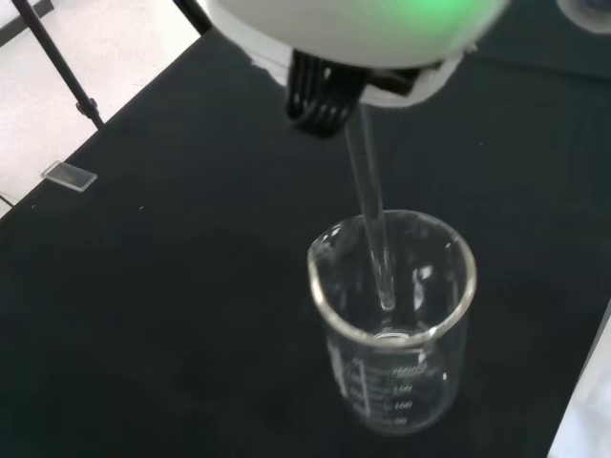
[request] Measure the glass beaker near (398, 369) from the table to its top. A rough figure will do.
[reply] 10 centimeters
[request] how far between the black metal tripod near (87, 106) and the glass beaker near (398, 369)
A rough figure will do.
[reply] 103 centimeters
